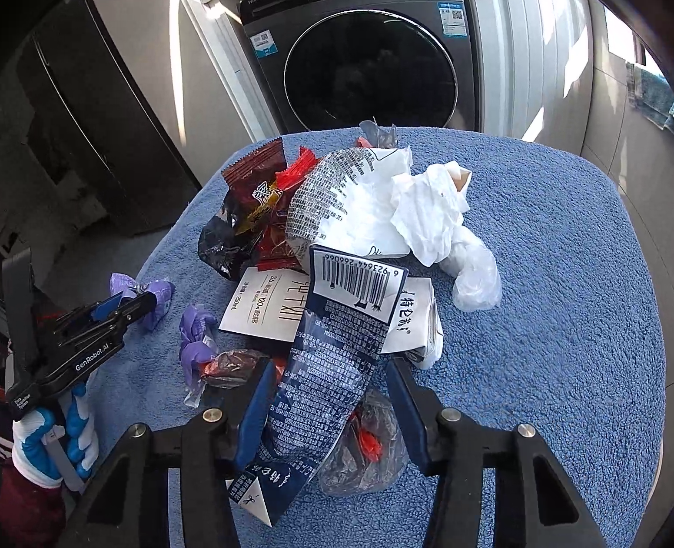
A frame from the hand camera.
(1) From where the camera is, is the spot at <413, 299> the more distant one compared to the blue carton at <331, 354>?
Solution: yes
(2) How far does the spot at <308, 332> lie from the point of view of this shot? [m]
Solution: 0.113 m
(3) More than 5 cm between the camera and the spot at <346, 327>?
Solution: yes
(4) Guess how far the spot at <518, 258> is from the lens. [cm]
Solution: 16.6 cm
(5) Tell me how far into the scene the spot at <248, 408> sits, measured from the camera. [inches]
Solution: 3.0 in
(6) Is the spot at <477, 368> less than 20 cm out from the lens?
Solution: yes
